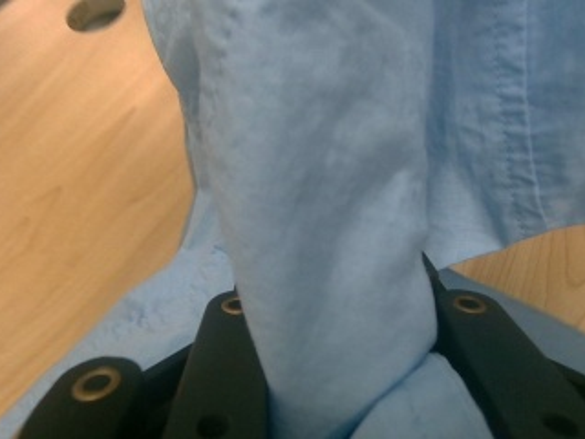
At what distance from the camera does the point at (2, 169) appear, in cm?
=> 25.5 cm
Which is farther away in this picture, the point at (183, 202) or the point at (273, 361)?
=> the point at (183, 202)
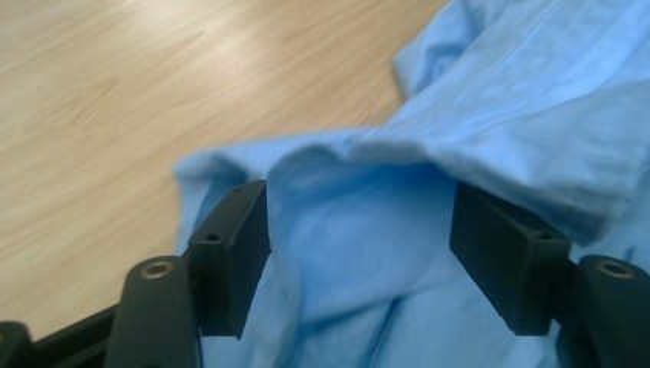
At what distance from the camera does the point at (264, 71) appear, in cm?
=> 22.9 cm
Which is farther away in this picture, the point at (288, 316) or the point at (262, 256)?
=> the point at (288, 316)
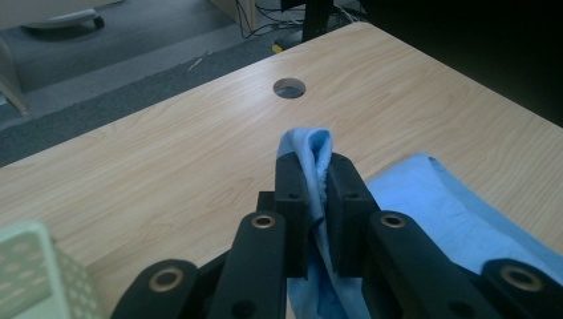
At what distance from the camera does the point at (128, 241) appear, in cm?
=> 28.6 cm
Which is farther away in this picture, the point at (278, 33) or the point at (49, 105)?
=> the point at (278, 33)
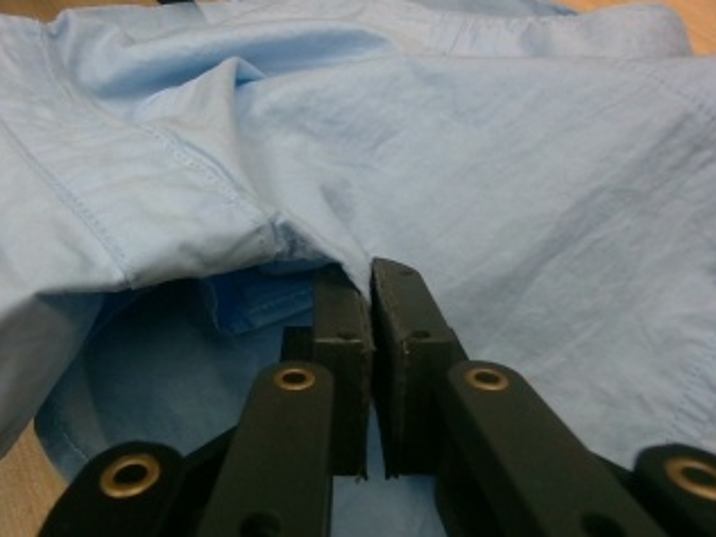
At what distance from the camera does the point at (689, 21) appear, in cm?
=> 31.3 cm
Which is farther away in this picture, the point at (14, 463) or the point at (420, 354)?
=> the point at (14, 463)
